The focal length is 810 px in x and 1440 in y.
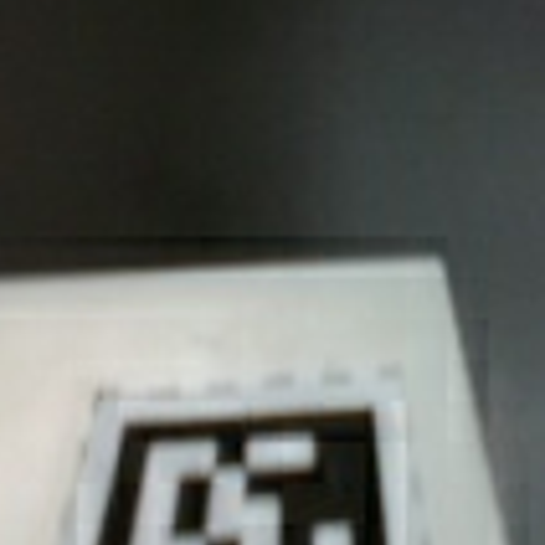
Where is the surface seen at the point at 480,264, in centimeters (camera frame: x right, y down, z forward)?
(3.5, -0.1, 13.5)

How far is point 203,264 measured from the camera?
13.6 cm

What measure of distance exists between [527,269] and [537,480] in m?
0.023

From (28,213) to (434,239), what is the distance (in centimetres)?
6.6

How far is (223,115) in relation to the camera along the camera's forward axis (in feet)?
0.430

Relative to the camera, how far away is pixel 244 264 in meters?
0.136

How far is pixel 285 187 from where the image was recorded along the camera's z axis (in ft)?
0.437

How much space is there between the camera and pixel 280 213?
13.4 centimetres

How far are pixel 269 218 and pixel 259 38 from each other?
1.7 centimetres

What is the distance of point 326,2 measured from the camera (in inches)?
5.01

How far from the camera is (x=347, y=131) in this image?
0.131 metres

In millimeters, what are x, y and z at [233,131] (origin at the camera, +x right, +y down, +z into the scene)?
(-6, -13, 132)

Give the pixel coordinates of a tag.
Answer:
(239, 542)

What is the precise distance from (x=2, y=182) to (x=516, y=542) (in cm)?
9.6

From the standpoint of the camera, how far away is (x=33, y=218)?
0.135m
